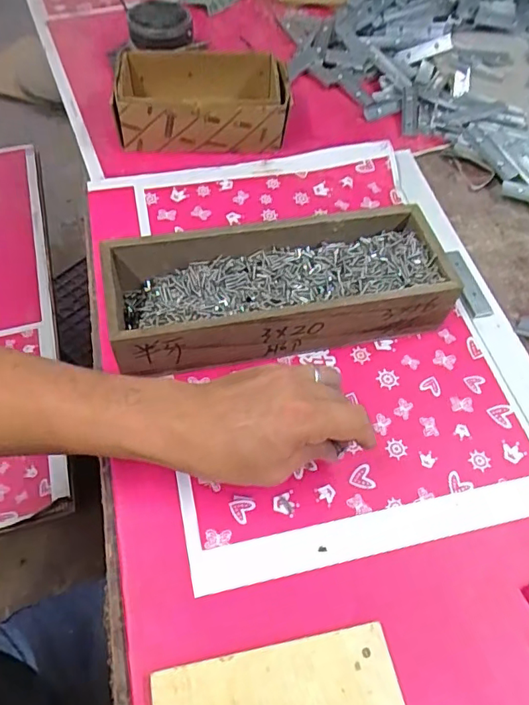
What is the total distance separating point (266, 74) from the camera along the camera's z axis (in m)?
0.612

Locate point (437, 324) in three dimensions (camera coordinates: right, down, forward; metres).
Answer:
(0.156, -0.025, 0.476)

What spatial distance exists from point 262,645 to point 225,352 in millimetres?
209

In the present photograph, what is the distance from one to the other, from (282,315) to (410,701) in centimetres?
26.3

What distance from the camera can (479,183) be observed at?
1.972 feet

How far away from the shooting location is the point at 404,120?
2.140 feet

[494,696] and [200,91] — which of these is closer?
[494,696]

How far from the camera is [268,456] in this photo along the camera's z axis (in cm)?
31.4

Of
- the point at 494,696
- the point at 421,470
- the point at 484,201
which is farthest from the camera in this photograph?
the point at 484,201

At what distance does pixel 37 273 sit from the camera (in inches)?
35.48

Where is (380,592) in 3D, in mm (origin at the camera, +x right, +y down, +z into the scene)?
(77, 160, 353)

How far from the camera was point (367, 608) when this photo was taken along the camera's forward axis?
0.346 metres

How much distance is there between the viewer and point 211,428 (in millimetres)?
312

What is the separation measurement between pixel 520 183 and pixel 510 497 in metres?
0.361

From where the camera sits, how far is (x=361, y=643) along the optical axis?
0.333 metres

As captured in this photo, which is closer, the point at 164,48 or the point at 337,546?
the point at 337,546

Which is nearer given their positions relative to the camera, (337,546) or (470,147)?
(337,546)

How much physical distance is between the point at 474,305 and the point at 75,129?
0.481m

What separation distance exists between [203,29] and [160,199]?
1.097ft

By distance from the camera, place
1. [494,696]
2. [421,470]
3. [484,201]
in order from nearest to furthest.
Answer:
[494,696], [421,470], [484,201]

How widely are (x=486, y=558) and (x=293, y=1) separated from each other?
765 millimetres

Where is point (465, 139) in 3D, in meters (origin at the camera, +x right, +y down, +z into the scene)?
(0.233, -0.247, 0.615)

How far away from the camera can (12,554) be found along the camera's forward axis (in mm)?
1026
